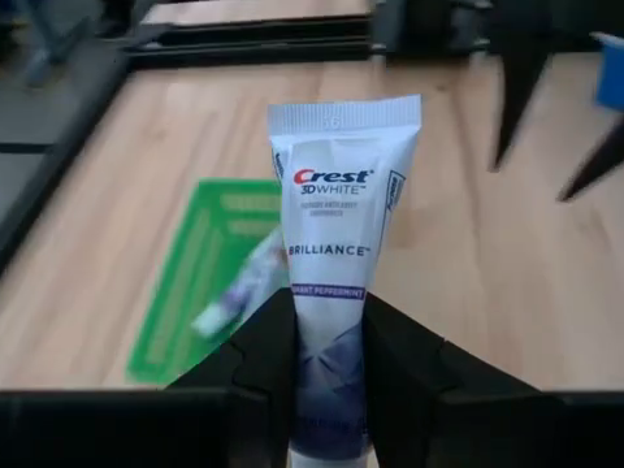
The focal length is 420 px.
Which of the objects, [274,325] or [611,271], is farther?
[611,271]

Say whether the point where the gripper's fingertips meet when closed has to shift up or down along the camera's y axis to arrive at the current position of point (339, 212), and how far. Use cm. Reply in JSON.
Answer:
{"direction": "up", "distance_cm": 2.5}

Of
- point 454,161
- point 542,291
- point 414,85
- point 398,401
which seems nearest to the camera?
point 398,401

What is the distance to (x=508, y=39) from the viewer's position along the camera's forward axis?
191 mm

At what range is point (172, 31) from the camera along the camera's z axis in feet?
1.815

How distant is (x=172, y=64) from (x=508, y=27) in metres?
0.444

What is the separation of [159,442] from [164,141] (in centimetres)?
44.5

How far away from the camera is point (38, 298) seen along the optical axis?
1.070 ft

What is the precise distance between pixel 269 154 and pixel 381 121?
313 mm

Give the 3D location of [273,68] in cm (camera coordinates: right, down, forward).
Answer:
(-4.7, -19.9, 50.4)

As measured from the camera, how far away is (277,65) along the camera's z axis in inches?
19.99

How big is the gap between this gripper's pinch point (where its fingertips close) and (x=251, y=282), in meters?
0.185

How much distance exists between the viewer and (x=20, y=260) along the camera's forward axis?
0.352 m

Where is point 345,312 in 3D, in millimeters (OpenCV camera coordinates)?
(7, 16, 89)

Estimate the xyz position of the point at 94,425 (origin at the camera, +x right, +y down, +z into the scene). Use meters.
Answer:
(-0.018, 0.016, 0.033)

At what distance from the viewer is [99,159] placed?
43.0 centimetres

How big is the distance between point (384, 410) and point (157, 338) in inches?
8.29

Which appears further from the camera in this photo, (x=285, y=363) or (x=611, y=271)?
(x=611, y=271)

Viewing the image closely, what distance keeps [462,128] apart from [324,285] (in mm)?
365

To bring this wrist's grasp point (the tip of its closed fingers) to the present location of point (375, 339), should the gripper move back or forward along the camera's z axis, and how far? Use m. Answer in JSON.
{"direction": "back", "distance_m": 0.028}

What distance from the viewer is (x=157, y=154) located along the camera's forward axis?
42.6cm

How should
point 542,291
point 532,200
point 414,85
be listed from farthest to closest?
1. point 414,85
2. point 532,200
3. point 542,291

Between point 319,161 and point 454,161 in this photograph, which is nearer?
point 319,161

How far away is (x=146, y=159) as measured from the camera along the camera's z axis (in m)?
0.423

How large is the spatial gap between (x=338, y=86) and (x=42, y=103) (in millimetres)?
2257

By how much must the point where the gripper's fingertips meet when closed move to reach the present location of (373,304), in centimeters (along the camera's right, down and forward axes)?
(1.0, -0.4, -1.6)

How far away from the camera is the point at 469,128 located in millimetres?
407
